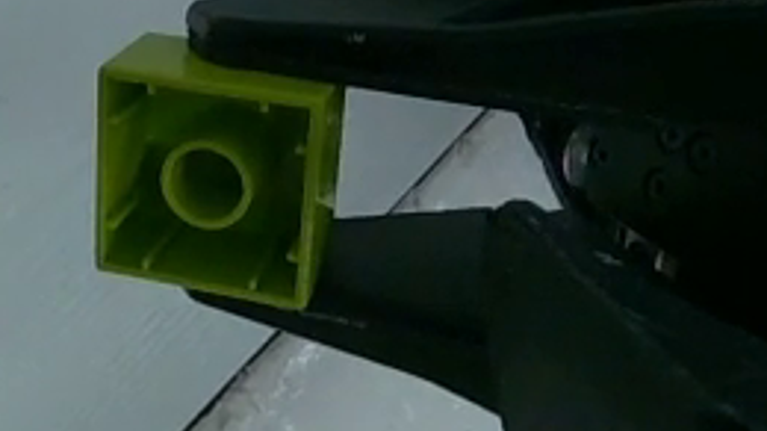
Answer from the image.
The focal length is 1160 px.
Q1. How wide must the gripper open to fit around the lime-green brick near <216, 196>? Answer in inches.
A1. 1.3 in

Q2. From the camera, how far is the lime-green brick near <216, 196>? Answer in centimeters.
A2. 16.4 cm

